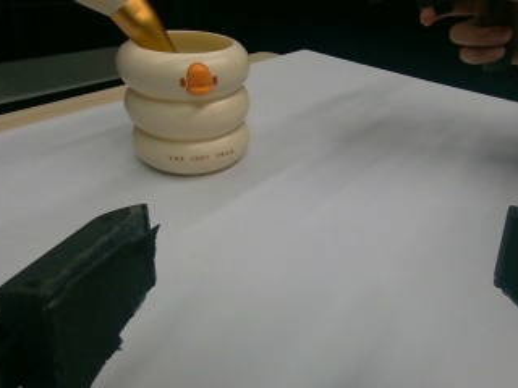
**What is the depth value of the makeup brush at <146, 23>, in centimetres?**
About 26.4cm from the camera.

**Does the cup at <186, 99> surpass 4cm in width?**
yes

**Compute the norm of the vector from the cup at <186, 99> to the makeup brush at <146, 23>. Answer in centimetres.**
Around 6.7cm.

